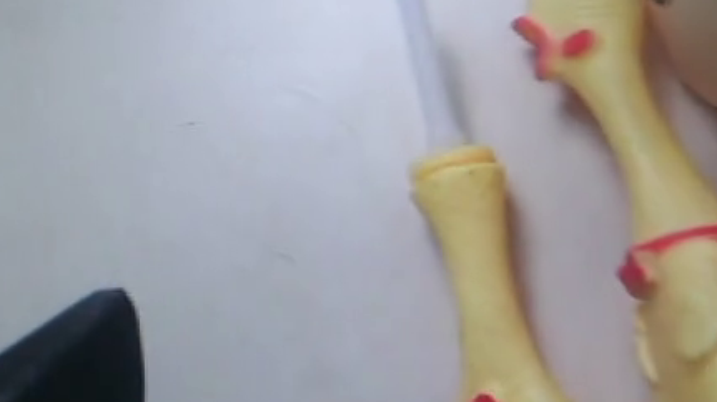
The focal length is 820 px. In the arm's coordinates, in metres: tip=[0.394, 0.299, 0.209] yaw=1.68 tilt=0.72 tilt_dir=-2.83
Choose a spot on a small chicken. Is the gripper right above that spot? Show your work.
Small chicken: at (509, 376)
Where the gripper would land: (521, 392)
Error right in the picture ≈ -0.003 m
Error up in the picture ≈ 0.006 m
Picture right, in the arm's axes = (cos(yaw), sin(yaw)) = (cos(1.68), sin(1.68)) = (-0.109, 0.994)
Picture up, in the arm's axes = (-sin(yaw), cos(yaw)) = (-0.994, -0.109)
Move = error right * picture right + error up * picture up = -0.003 * (-0.109, 0.994) + 0.006 * (-0.994, -0.109) = (-0.006, -0.004) m
New position = tip + move = (0.394, 0.299) + (-0.006, -0.004) = (0.388, 0.295) m
Distance to move = sqrt((-0.006)^2 + (-0.004)^2) = 0.007 m
Lined up (within 0.02 m)? 0.007 < 0.02, so yes
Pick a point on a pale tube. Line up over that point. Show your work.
Pale tube: at (428, 52)
Where the gripper would land: (521, 392)
Error right in the picture ≈ -0.041 m
Error up in the picture ≈ 0.154 m
Picture right, in the arm's axes = (cos(yaw), sin(yaw)) = (cos(1.68), sin(1.68)) = (-0.109, 0.994)
Picture up, in the arm's axes = (-sin(yaw), cos(yaw)) = (-0.994, -0.109)
Move = error right * picture right + error up * picture up = -0.041 * (-0.109, 0.994) + 0.154 * (-0.994, -0.109) = (-0.149, -0.058) m
New position = tip + move = (0.394, 0.299) + (-0.149, -0.058) = (0.245, 0.241) m
Distance to move = sqrt((-0.149)^2 + (-0.058)^2) = 0.160 m
Lined up to begin with (within 0.02 m)? 0.160 >= 0.02, so no
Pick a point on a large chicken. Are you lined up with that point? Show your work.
Large chicken: at (659, 193)
Where the gripper would land: (521, 392)
Error right in the picture ≈ 0.053 m
Error up in the picture ≈ 0.069 m
Picture right, in the arm's axes = (cos(yaw), sin(yaw)) = (cos(1.68), sin(1.68)) = (-0.109, 0.994)
Picture up, in the arm's axes = (-sin(yaw), cos(yaw)) = (-0.994, -0.109)
Move = error right * picture right + error up * picture up = 0.053 * (-0.109, 0.994) + 0.069 * (-0.994, -0.109) = (-0.074, 0.045) m
New position = tip + move = (0.394, 0.299) + (-0.074, 0.045) = (0.320, 0.344) m
Distance to move = sqrt((-0.074)^2 + 0.045^2) = 0.087 m
Lined up (within 0.02 m)? 0.087 >= 0.02, so no
